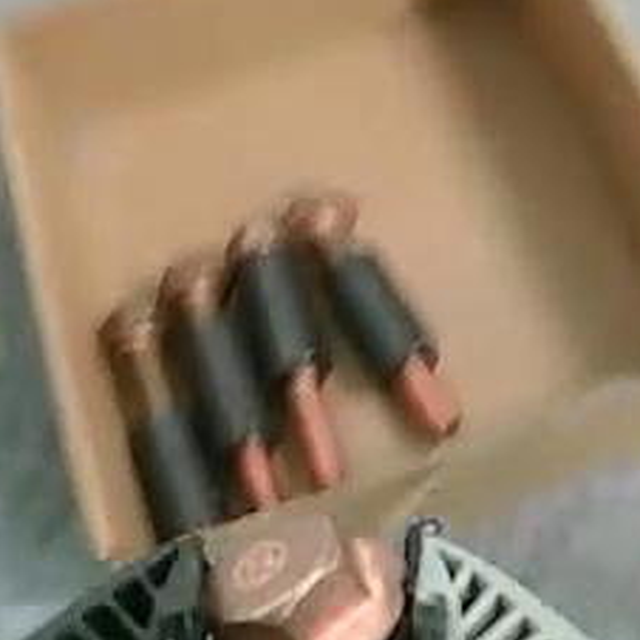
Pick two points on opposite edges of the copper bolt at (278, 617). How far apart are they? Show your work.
Actual size ≈ 1.8 cm
Endpoints: (212, 625), (400, 603)
Size in the image = √((400 - 212)² + (625 - 603)²) = 189 px
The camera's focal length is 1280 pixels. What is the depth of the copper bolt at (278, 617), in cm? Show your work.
Depth = focal length · actual size / size in the image = 1280 · 1.8 / 189 = 12.2 cm
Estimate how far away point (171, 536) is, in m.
0.308
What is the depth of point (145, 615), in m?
0.122
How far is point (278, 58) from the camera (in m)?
0.374
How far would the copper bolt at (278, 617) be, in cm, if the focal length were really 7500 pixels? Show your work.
Depth = focal length · actual size / size in the image = 7500 · 1.8 / 189 = 71.4 cm
